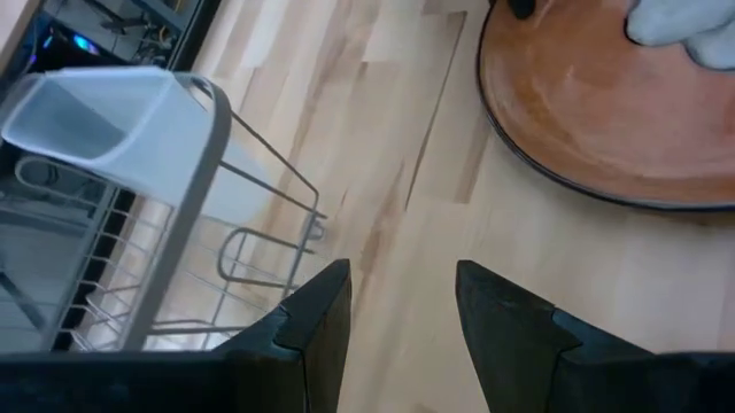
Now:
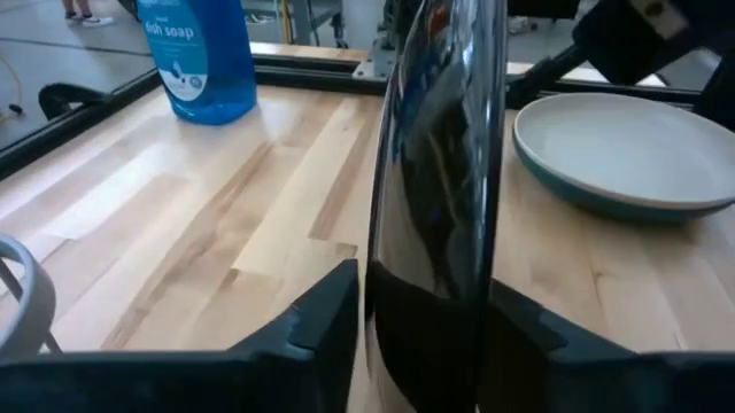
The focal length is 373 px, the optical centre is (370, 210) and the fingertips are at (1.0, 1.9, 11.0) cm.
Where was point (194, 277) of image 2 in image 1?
[338, 76]
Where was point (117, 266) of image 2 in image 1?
[289, 78]
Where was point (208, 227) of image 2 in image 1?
[339, 32]
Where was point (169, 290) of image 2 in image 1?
[324, 90]
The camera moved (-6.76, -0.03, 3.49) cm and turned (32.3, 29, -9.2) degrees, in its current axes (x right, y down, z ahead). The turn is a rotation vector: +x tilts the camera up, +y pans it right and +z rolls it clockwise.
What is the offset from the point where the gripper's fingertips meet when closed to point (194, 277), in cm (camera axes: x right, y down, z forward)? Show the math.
Same point in image 1: (338, 76)
Lens distortion: small
Corrected for the turn = (338, 76) rotated by (-32.3, -29, 9.2) degrees = (130, 271)
Parallax in x = 130 - 194 = -64 px
Pixels from centre = 130 - 370 = -240 px
Depth = (focal length * move right - pixels from centre * move ahead) / parallax = (373 * (-6.76) - (-240) * 3.49) / (-64) = (-2521.48 - (-837.6)) / (-64) = -1683.88 / (-64) = 26.3 cm
Right of the camera = (x - centre x) * depth / focal length = (194 - 370) * 26.3 / 373 = -12.4 cm
Down from the camera = (y - centre y) * depth / focal length = (277 - 210) * 26.3 / 373 = 4.7 cm
From the fingertips = (right, down, depth) - fingertips = (-12.4, 4.7, 26.3) - (1.0, 1.9, 11.0) = (-13.4, 2.8, 15.3) cm
Between the fingers? no
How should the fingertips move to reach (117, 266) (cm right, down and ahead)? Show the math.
Same point in image 1: (289, 78)
Lens distortion: small
Corrected for the turn = (289, 78) rotated by (-32.3, -29, 9.2) degrees = (63, 261)
Parallax in x = 63 - 117 = -54 px
Pixels from centre = 63 - 370 = -307 px
Depth = (focal length * move right - pixels from centre * move ahead) / parallax = (373 * (-6.76) - (-307) * 3.49) / (-54) = (-2521.48 - (-1071.43)) / (-54) = -1450.05 / (-54) = 26.9 cm
Right of the camera ~ -18.5 cm
Down from the camera ~ 4.1 cm
From the fingertips = (right, down, depth) - fingertips = (-18.5, 4.1, 26.9) - (1.0, 1.9, 11.0) = (-19.5, 2.2, 15.9) cm
Between the fingers? no
